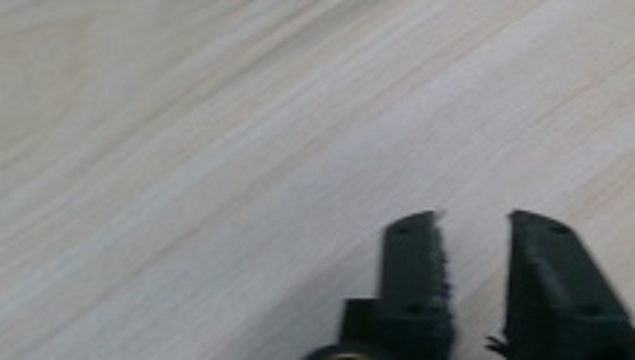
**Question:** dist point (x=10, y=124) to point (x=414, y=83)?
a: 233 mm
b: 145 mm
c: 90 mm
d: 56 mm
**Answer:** c

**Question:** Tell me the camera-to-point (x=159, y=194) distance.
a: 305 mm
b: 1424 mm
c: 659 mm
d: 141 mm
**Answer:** d

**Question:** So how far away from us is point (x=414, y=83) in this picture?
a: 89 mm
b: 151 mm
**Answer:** b

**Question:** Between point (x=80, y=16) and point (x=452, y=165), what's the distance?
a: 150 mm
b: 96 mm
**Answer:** b

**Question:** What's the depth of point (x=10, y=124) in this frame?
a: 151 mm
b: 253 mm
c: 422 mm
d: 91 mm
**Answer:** a

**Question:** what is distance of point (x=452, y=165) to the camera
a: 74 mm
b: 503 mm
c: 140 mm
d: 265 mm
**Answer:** c

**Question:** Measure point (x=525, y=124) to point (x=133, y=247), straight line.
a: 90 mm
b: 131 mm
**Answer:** a

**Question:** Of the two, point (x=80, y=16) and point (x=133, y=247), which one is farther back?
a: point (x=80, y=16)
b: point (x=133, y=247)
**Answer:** a

